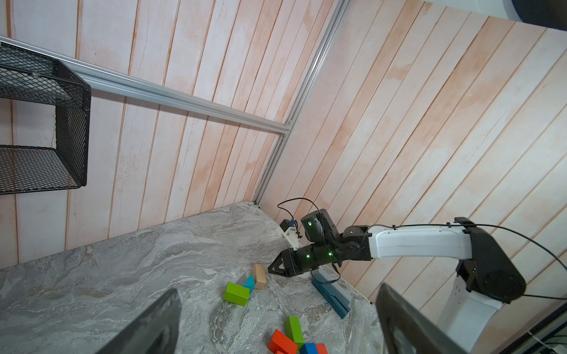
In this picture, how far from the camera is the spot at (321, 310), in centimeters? approx. 61.0 centimeters
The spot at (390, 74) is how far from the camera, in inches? approx. 28.8 inches
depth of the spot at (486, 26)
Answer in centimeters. approx. 60.6 centimeters
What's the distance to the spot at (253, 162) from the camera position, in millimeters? approx. 872 millimeters
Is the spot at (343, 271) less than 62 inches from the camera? yes
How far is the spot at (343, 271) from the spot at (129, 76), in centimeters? approx. 94.0 centimeters
